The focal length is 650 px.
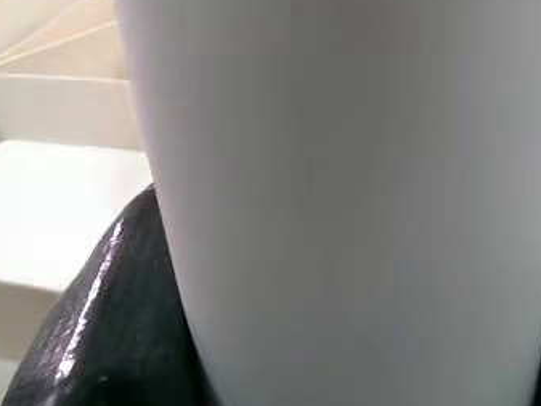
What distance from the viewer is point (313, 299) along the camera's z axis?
0.06 meters

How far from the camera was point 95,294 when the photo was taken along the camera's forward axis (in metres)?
0.06

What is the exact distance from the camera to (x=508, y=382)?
62 millimetres

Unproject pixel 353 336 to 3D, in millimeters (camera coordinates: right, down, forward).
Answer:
(7, 11, 57)

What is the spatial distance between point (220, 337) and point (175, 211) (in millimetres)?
13

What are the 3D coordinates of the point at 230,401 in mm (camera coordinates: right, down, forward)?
(-4, 19, 66)

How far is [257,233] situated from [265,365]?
0.045 feet

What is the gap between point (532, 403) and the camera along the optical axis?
6.6cm

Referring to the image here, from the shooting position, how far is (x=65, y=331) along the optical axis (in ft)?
0.20

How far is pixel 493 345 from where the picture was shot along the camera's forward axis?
59mm

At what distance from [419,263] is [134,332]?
0.084 ft

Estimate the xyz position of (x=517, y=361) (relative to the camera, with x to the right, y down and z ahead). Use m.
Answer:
(0.023, 0.015, 0.062)

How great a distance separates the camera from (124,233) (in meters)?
0.07

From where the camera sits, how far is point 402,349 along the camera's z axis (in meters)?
0.06

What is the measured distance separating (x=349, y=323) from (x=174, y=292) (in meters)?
0.02

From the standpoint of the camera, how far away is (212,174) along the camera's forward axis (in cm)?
5.5

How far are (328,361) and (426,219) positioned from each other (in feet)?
0.05
